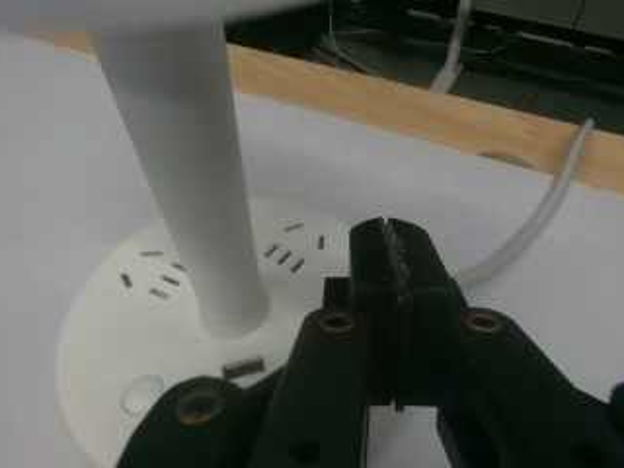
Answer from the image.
How distant is the round button at column 143, row 396 from the socket at column 291, row 250, in centimetres? Roughly is fine. Tell me briefly.

About 7cm, straight-line.

How far into the scene is the small port at column 244, row 369, counting from the camera, in centimetres? Roughly is fine. Tell me briefly.

Around 14cm.

Would you say the round button at column 143, row 396 or the point at column 43, row 371 is farther from the camera? Tell me briefly.

The point at column 43, row 371, I'd say.

Figure out the depth difference between the point at column 65, row 71 and the closer point at column 521, row 203
Give it in centimetres. Roughly is fine. Tell me briefly.

Close to 9cm.

depth from camera for the socket at column 291, row 250
Give it in centimetres. Roughly is fine. Answer in a sentence.

The socket at column 291, row 250 sits about 17cm away.

What's the distance from my viewpoint to the point at column 80, row 203, in centimetres? Roughly is fine. Answer in a sentence.

I'd estimate 23cm.

